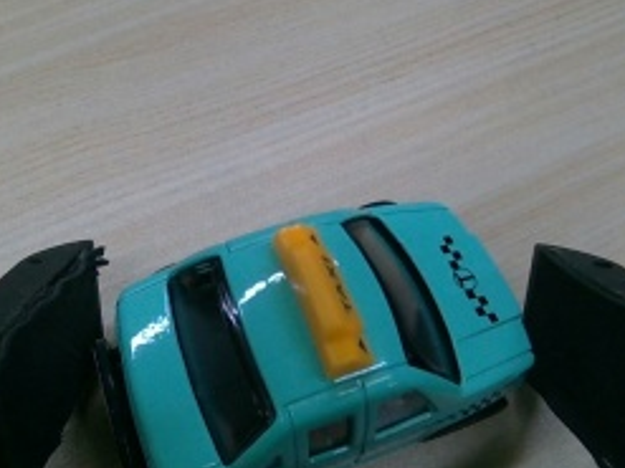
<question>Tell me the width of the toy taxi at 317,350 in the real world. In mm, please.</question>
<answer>34 millimetres.</answer>
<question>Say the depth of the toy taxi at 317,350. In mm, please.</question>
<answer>70 millimetres.</answer>
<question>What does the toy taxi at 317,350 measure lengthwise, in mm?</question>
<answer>61 millimetres.</answer>
